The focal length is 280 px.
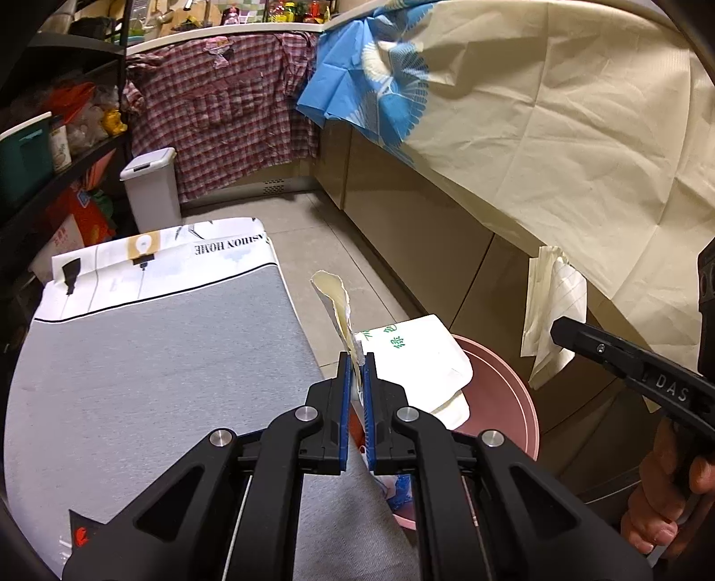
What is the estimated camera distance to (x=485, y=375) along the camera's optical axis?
34.0cm

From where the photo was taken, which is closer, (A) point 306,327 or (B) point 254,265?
(B) point 254,265

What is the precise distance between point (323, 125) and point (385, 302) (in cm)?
73.1

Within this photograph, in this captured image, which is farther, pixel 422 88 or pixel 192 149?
pixel 192 149

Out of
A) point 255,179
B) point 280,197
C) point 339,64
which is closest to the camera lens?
point 339,64

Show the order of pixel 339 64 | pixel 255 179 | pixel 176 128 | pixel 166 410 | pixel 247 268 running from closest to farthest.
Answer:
pixel 166 410, pixel 247 268, pixel 339 64, pixel 176 128, pixel 255 179

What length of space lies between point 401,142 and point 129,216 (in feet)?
3.37

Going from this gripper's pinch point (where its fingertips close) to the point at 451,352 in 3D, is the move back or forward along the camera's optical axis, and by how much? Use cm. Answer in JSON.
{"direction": "forward", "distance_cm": 6.3}

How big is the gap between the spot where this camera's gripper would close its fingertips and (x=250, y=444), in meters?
0.07

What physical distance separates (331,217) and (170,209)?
65.3 cm

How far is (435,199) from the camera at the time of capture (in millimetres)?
515

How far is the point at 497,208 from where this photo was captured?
0.31 meters

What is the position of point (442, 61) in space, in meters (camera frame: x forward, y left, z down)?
(0.309, -0.134, -0.365)

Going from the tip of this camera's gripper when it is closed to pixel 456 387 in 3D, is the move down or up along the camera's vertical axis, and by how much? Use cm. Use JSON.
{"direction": "down", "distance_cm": 3.0}

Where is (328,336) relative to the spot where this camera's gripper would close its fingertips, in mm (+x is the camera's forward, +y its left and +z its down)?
(553, 75, 78)

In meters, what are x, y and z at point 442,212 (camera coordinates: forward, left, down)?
(0.506, -0.165, -0.153)

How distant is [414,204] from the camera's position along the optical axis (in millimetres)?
583

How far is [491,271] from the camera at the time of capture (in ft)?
1.39

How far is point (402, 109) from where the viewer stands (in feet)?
1.40

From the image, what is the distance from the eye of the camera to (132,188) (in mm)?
646

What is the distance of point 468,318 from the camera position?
0.50 m

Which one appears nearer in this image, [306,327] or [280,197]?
[306,327]

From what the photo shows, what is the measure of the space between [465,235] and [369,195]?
1.272ft

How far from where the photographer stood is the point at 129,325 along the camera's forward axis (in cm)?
24.8

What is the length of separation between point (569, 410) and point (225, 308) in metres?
0.50

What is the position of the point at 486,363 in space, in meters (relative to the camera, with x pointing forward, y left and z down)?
(0.337, -0.174, 0.098)

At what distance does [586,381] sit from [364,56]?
79.2 cm
